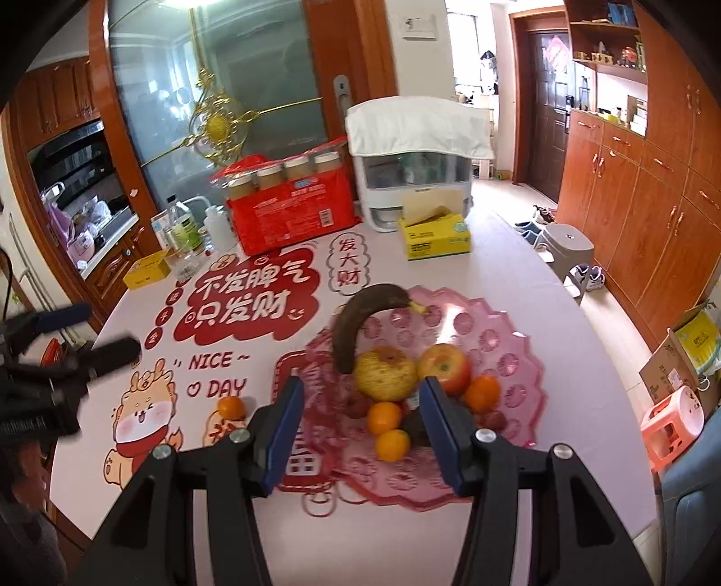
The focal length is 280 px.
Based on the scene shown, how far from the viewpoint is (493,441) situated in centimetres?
7.2

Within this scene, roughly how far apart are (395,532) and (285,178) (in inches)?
25.93

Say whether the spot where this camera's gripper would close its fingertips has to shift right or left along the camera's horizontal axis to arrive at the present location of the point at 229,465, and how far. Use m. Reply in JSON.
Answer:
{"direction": "left", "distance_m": 0.036}

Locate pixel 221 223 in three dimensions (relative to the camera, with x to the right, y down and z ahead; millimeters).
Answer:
(-374, -231, 641)

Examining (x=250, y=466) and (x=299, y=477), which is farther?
(x=299, y=477)

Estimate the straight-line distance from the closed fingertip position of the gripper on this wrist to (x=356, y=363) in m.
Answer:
0.196

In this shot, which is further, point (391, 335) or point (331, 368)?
point (391, 335)

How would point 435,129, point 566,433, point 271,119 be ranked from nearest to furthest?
point 566,433 < point 435,129 < point 271,119

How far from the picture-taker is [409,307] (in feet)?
1.178

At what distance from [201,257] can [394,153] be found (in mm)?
593

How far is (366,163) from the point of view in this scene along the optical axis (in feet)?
1.630

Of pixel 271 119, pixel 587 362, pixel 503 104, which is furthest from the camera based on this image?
pixel 503 104

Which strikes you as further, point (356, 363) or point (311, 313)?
point (311, 313)

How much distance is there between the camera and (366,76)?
1.607 ft

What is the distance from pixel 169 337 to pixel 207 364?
6.16 inches

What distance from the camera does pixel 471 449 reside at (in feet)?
0.235

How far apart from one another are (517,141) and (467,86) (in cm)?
89.7

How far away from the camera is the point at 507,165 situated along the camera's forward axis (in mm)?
2633

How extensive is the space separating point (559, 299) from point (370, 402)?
0.387 metres

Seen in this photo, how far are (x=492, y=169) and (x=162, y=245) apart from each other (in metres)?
3.299

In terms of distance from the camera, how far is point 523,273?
465mm

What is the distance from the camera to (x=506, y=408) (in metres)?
0.264

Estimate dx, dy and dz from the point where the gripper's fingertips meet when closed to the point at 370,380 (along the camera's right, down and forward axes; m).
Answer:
(0.009, 0.040, 0.167)

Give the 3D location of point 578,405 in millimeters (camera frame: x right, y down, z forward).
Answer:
(298, 130, 274)

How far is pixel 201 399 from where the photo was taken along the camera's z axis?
36.6cm

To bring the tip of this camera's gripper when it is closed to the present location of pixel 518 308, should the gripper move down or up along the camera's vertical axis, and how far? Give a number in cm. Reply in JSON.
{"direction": "up", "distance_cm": 4.0}

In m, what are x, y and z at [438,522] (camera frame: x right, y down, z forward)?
(0.082, 0.226, 0.221)
